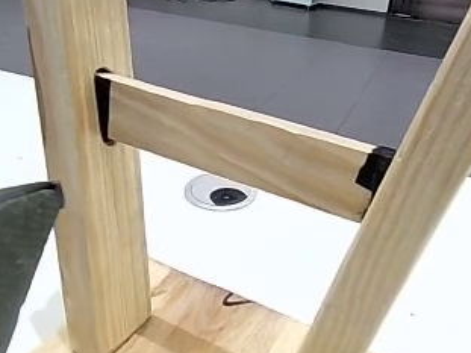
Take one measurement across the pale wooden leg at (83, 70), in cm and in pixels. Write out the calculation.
Actual size ~ 3.5 cm
Endpoints: (36, 74), (131, 66)
Size in pixels = sqrt((131 - 36)**2 + (74 - 66)**2) = 95 px
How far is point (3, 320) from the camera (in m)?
0.076
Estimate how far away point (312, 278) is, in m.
0.293
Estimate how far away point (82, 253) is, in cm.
18.3
